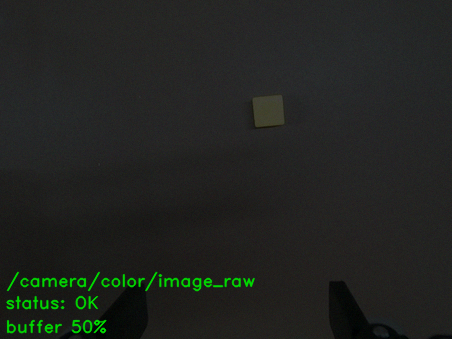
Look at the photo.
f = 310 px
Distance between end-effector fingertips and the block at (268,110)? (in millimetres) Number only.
401
